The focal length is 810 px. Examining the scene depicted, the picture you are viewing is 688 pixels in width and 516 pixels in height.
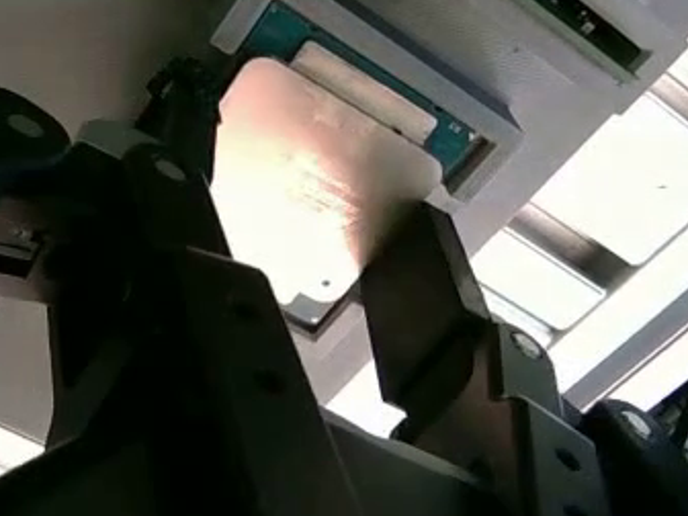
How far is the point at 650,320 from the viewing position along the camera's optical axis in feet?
0.67

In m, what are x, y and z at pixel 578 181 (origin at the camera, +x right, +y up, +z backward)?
(0.049, 0.016, -0.178)

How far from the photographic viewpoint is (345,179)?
151 mm

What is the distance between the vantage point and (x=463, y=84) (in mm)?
150

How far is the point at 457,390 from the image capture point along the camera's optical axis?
127mm

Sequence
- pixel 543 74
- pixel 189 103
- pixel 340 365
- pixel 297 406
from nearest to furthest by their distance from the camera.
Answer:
pixel 297 406 < pixel 189 103 < pixel 543 74 < pixel 340 365

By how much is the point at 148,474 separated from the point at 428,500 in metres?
0.03

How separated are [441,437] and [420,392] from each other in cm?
1.5

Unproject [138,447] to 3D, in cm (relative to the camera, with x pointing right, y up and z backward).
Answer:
(-2.0, -1.8, -7.7)

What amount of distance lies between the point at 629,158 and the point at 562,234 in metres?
0.02

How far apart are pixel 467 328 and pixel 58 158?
0.222 ft

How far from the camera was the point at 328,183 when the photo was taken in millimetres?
151

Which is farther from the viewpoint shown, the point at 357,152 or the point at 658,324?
the point at 658,324

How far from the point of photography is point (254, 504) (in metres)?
0.07

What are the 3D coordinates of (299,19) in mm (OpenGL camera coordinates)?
(-7, 40, -134)

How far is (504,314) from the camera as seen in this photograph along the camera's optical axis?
198 mm

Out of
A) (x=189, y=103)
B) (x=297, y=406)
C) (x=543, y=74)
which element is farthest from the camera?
(x=543, y=74)

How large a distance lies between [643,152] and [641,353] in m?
0.06

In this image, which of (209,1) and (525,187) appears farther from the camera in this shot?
(525,187)

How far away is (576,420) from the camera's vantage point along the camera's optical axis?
0.385 ft

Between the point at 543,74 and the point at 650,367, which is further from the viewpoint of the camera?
the point at 650,367

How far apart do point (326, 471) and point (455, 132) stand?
88 millimetres

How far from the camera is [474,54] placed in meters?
0.15
